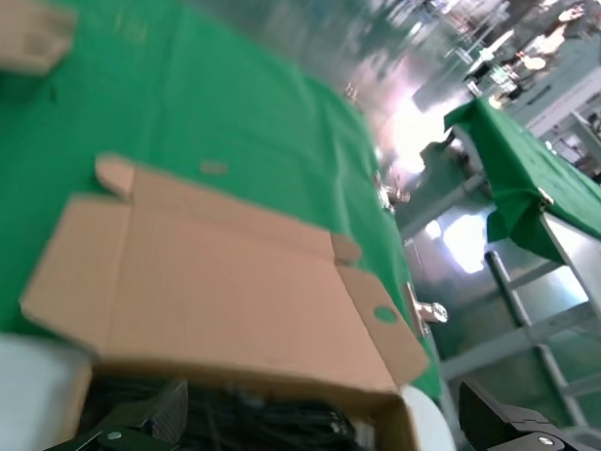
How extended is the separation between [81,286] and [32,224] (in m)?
0.089

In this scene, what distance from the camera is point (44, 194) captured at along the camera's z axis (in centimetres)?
31.4

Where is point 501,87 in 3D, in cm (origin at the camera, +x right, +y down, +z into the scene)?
(194.2, -133.2, 365.3)

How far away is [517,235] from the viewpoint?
1352 millimetres

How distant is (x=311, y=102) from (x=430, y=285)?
4.763 feet

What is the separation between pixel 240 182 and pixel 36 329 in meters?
0.260

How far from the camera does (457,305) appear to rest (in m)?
1.905

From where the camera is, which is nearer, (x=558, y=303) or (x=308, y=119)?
(x=308, y=119)

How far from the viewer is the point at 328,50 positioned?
10.531 feet

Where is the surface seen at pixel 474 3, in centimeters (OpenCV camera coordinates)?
(254.9, -325.2, 553.8)

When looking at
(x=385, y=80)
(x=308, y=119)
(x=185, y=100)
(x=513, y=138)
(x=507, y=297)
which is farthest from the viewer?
(x=385, y=80)

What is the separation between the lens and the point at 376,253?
1.716 feet

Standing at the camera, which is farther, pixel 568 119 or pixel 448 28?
pixel 448 28

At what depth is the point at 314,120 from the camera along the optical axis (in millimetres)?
648

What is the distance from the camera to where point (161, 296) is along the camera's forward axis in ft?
0.910

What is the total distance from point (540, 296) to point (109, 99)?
104.43 inches

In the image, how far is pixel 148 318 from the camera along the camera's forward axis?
255 mm

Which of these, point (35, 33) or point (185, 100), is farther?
point (185, 100)

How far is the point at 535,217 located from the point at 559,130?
2072mm

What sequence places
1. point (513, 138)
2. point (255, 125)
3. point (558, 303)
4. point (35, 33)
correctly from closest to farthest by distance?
point (35, 33) → point (255, 125) → point (513, 138) → point (558, 303)

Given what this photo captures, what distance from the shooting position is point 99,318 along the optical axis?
0.777 ft

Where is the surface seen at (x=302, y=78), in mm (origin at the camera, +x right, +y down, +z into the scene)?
(5, -276, 718)

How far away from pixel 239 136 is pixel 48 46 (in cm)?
22.4
